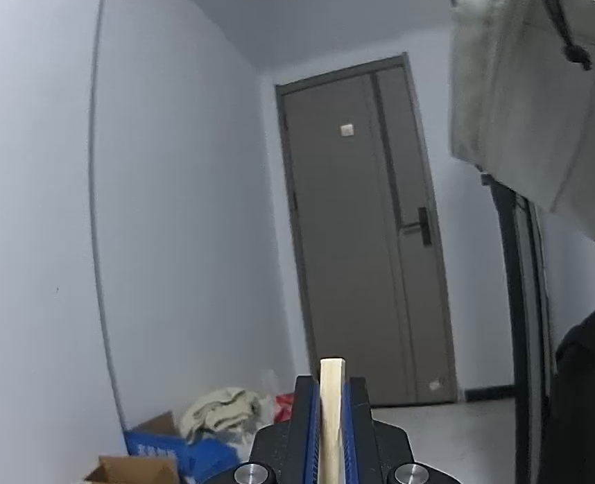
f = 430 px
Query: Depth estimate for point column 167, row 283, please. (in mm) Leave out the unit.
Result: 1527
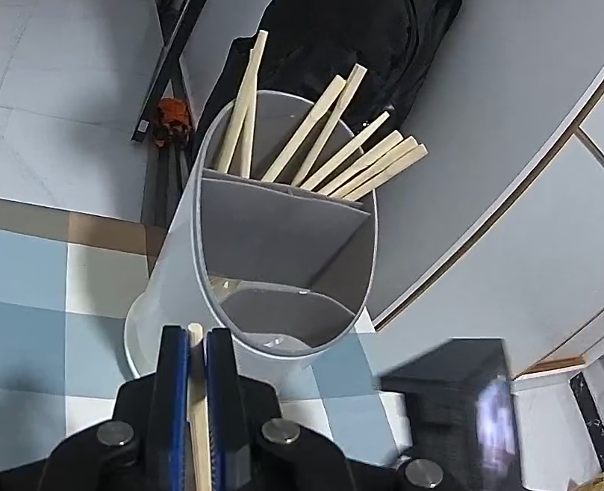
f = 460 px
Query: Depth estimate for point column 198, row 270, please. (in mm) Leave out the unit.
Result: 197
